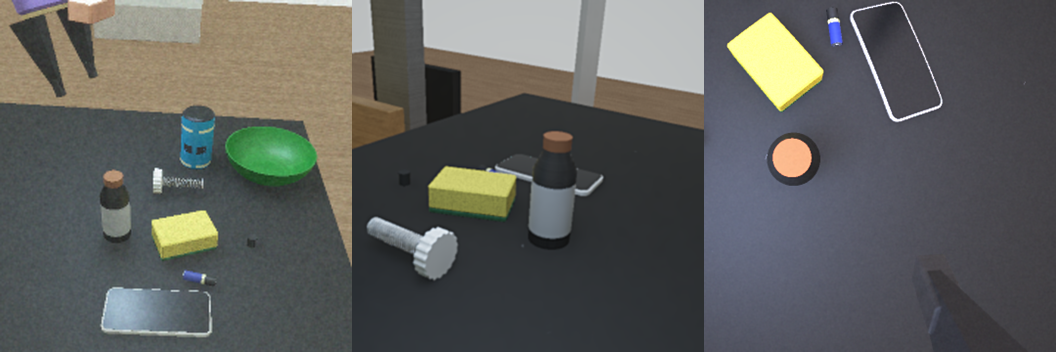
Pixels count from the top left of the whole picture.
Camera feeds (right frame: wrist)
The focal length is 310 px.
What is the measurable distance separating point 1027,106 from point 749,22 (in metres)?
0.405

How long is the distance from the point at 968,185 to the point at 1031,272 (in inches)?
7.48

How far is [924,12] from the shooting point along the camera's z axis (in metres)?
0.390

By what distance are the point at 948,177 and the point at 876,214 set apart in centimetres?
10.6

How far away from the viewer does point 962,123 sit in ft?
1.328

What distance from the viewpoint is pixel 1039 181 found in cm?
44.0

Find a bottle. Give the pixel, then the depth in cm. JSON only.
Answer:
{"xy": [793, 158], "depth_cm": 23.3}

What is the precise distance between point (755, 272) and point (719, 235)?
63 mm

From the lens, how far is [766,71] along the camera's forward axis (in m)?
0.308

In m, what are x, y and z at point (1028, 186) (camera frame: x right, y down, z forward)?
(0.225, 0.015, 0.435)

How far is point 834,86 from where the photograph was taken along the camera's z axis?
36.3 cm

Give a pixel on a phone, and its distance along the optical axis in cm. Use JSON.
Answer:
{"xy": [896, 61], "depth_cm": 37.2}

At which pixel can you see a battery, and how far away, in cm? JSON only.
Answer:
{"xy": [834, 27], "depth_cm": 34.7}

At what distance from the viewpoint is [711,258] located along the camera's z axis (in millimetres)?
331

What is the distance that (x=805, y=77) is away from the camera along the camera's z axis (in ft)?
1.044

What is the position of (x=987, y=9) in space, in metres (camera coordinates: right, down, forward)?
(0.174, -0.250, 0.416)

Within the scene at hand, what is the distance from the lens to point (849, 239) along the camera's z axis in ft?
1.220

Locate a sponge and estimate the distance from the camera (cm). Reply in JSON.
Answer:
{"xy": [775, 62], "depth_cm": 31.0}
